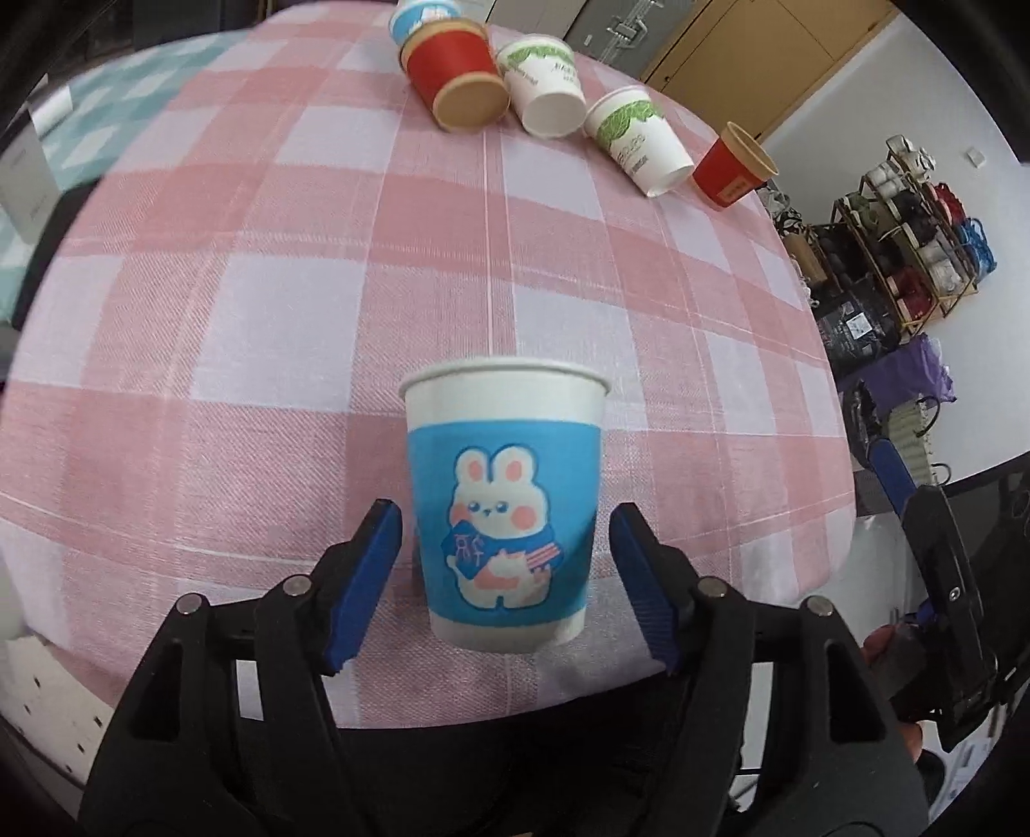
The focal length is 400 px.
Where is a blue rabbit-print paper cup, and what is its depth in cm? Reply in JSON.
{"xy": [502, 434], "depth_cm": 10.0}
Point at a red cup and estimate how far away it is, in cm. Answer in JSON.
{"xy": [734, 167], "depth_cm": 28.6}
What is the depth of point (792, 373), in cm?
29.9
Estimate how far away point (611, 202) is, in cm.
26.9
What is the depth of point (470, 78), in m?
0.189
